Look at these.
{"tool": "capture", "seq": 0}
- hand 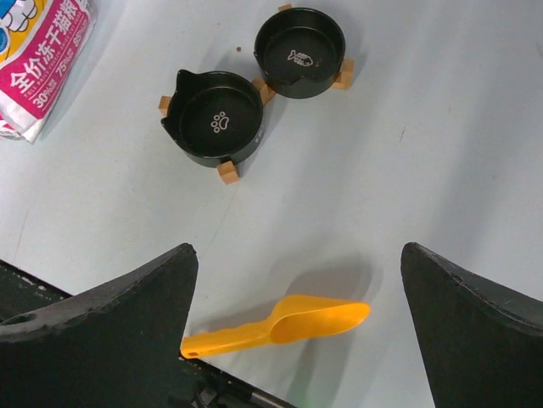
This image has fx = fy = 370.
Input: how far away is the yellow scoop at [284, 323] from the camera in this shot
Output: 42.8 cm
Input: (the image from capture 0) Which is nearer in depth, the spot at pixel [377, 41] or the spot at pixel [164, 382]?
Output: the spot at pixel [164, 382]
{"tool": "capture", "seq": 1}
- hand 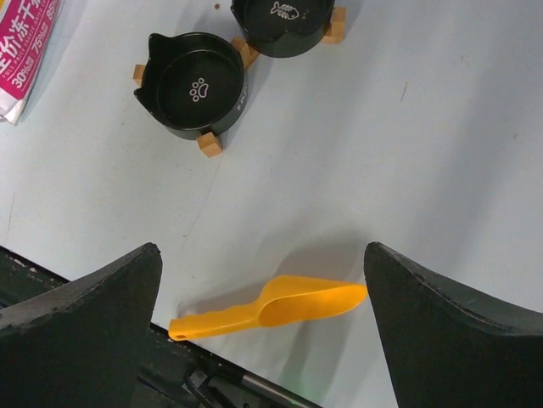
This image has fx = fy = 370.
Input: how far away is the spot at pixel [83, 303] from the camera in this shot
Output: 8.6 cm
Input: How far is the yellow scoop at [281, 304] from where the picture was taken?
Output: 39.6 cm
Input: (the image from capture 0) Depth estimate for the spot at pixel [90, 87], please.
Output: 57.8 cm
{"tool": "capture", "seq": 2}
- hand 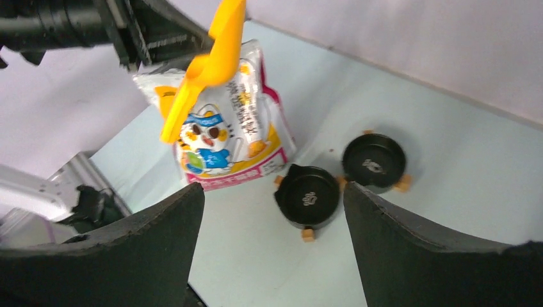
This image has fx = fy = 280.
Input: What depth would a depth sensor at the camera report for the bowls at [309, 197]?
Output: 58.2 cm
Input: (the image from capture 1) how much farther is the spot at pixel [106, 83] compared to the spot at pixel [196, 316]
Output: 8.6 cm
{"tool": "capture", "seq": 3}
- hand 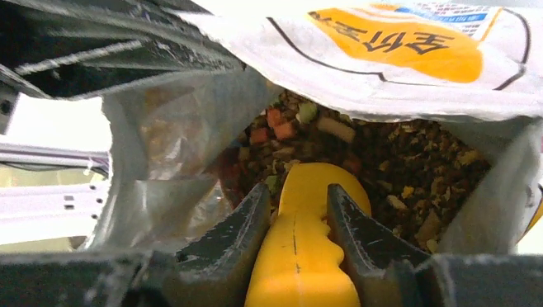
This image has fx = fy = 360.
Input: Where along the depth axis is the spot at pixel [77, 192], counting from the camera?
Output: 42.0 cm
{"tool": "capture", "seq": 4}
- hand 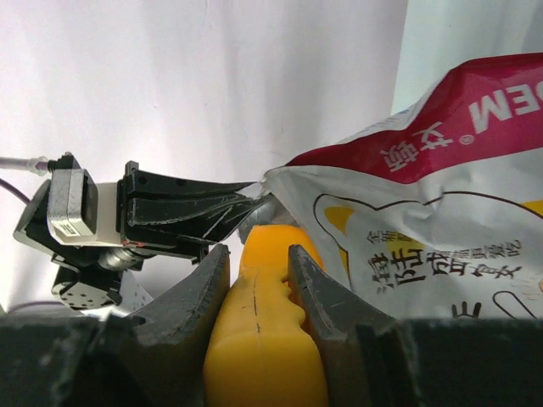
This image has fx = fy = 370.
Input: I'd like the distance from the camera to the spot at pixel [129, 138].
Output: 71.3 cm
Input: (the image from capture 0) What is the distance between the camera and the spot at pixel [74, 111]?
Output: 57.0 cm
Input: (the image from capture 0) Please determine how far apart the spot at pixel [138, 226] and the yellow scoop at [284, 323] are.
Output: 24.2 cm
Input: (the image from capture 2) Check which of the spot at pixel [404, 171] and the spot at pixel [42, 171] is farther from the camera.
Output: the spot at pixel [42, 171]
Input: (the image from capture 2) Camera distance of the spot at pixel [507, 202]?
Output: 51.3 cm
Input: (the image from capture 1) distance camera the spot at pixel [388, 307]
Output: 12.0 cm
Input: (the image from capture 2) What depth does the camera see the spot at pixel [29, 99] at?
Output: 69.1 cm
